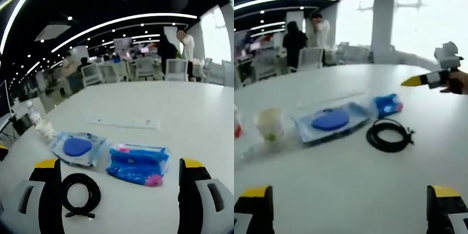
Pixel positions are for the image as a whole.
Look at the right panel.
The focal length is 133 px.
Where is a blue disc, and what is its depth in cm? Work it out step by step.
Position in the image: (330, 120)
Opposite edges: (311, 122), (349, 118)
Span in the image = sqrt((349 - 311)^2 + (122 - 118)^2) = 38 px
Physical span: about 10.4 cm
Depth = focal length * physical span / span in the image = 133 * 10.4 / 38 = 36.4 cm
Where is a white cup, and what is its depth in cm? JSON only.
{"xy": [270, 124], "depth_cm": 22.8}
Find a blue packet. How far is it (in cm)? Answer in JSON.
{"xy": [386, 103], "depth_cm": 41.7}
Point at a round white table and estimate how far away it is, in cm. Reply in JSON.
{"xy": [350, 172], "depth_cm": 24.2}
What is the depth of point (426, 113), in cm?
44.7
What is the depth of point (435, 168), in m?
0.246
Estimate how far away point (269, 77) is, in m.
2.348
